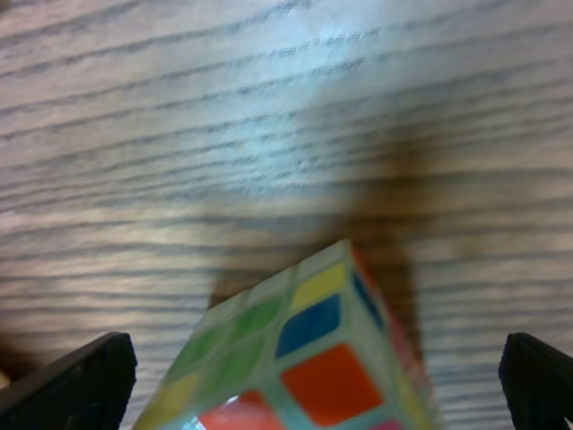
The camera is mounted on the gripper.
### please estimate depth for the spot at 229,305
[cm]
12.6 cm

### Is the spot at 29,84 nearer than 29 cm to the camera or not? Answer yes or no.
yes

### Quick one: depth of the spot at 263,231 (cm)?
12.4 cm

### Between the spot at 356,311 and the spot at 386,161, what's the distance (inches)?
2.0 in

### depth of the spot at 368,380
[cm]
7.1 cm

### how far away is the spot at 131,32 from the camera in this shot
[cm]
11.4 cm

